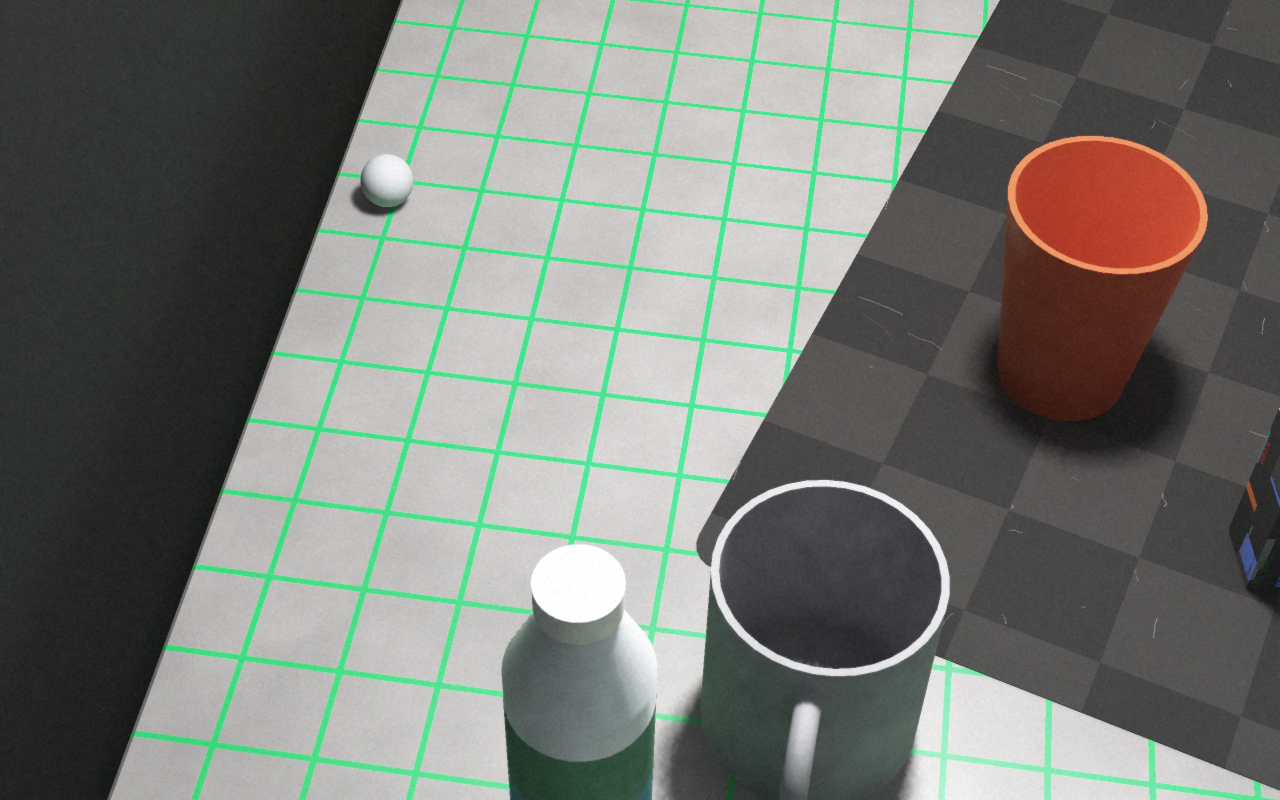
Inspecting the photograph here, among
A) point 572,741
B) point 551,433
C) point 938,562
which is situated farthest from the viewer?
point 551,433

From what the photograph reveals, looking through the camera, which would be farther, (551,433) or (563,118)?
(563,118)

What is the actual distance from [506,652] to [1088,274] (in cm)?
30.0

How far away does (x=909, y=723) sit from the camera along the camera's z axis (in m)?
0.736

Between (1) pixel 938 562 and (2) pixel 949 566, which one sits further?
(2) pixel 949 566

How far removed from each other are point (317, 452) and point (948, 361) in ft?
0.962

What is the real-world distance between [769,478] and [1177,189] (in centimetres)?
21.5

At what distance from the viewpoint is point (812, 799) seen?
74.8cm

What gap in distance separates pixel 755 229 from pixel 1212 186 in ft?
0.773

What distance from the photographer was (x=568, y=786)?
0.667 metres

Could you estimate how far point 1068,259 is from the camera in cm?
79.6

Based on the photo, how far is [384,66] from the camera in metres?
1.035

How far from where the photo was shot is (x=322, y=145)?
115.7 centimetres

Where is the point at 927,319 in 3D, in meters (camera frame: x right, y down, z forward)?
(0.137, -0.038, 0.922)

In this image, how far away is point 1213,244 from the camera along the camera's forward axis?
0.958m

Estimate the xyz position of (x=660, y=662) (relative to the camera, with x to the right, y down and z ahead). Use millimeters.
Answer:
(8, 108, 796)

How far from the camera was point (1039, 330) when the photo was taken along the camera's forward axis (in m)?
0.839
